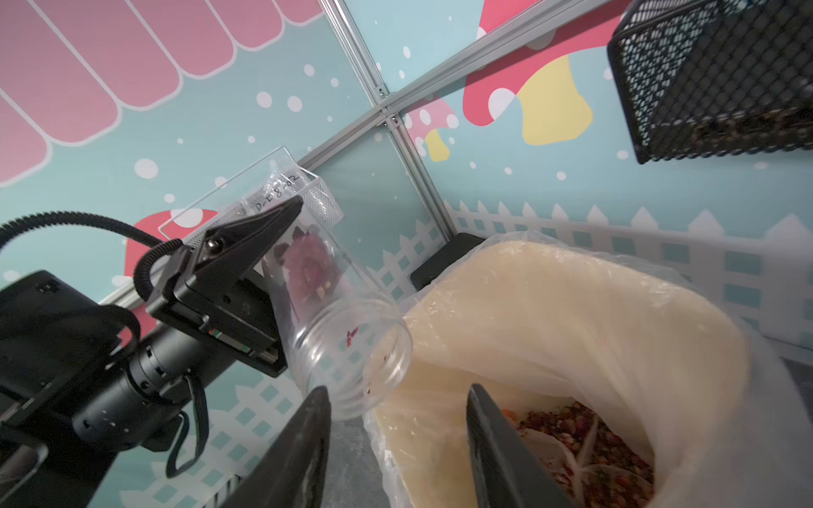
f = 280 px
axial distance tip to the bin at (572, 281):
16 centimetres.
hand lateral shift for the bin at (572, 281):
16 centimetres right.
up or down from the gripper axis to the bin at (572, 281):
Down.
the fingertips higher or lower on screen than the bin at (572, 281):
Lower.
